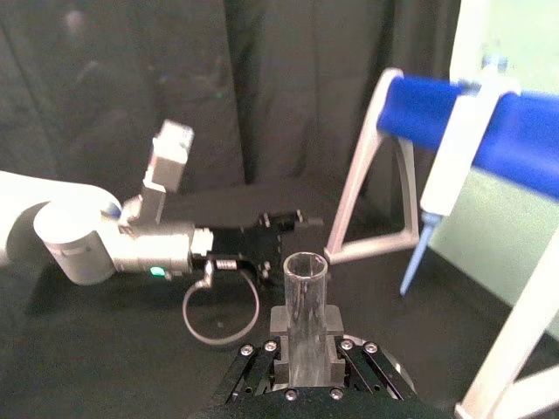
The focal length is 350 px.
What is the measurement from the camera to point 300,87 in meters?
0.756

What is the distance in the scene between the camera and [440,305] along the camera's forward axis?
0.452 meters

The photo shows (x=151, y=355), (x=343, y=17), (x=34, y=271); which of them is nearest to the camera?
(x=151, y=355)

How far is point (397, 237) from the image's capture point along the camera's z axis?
1.895ft

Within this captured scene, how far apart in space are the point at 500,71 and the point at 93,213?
1.302ft

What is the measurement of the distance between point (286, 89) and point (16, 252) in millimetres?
580

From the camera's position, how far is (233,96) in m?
0.722

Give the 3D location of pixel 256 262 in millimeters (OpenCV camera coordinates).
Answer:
(-24, 55, 362)

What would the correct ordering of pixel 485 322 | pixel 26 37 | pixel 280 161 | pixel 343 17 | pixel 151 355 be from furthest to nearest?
pixel 280 161, pixel 343 17, pixel 26 37, pixel 485 322, pixel 151 355

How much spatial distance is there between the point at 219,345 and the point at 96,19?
1.915 feet

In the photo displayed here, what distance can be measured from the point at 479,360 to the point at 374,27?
0.655 meters

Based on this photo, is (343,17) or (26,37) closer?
(26,37)

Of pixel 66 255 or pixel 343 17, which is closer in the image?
pixel 66 255

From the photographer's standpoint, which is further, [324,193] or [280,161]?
[280,161]

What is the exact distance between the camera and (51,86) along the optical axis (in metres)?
0.623

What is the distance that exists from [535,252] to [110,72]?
0.915 meters

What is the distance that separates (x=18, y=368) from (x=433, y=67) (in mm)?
882

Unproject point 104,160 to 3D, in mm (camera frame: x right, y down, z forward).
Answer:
(-361, -104, 708)

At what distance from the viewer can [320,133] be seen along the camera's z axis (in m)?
0.819

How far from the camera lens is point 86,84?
25.01 inches

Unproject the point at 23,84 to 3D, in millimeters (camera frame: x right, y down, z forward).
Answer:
(-459, -226, 611)

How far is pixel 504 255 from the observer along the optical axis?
0.779 metres

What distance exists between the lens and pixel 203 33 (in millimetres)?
649
